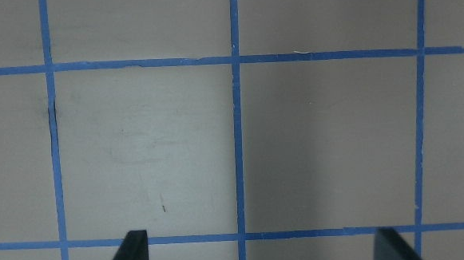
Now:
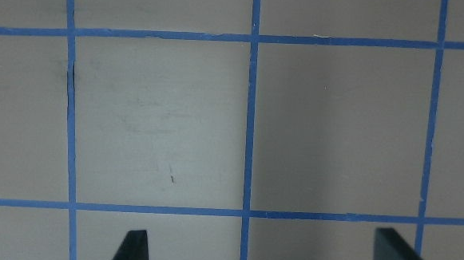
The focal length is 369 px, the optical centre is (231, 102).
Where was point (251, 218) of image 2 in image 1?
[247, 241]
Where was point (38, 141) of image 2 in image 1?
[24, 181]
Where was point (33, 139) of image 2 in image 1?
[18, 180]
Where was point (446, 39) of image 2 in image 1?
[425, 45]
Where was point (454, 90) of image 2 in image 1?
[439, 95]
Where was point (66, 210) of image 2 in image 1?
[58, 250]
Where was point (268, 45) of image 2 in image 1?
[250, 66]
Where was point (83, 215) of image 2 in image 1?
[75, 253]
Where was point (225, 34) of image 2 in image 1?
[205, 58]
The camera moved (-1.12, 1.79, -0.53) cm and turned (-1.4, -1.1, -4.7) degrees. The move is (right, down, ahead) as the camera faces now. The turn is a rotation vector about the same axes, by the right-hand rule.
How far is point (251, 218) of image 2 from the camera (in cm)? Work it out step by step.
In image 1: (247, 241)
Lens distortion: small
Corrected for the turn = (247, 241) rotated by (1.4, 1.1, 4.7) degrees = (243, 232)
Disparity in y = 232 - 218 = 14 px
Pixels from centre = 232 - 102 = 130 px
Depth = (focal length * move down - pixels from centre * move ahead) / disparity = (369 * 1.79 - 130 * (-0.53)) / 14 = (660.51 - (-68.9)) / 14 = 729.41 / 14 = 52.1 cm
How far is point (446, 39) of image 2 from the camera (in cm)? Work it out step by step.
In image 1: (425, 45)
Lens distortion: small
Corrected for the turn = (425, 45) rotated by (1.4, 1.1, 4.7) degrees = (439, 52)
Disparity in y = 52 - 39 = 13 px
Pixels from centre = 52 - 102 = -50 px
Depth = (focal length * move down - pixels from centre * move ahead) / disparity = (369 * 1.79 - (-50) * (-0.53)) / 13 = (660.51 - 26.5) / 13 = 634.01 / 13 = 48.8 cm
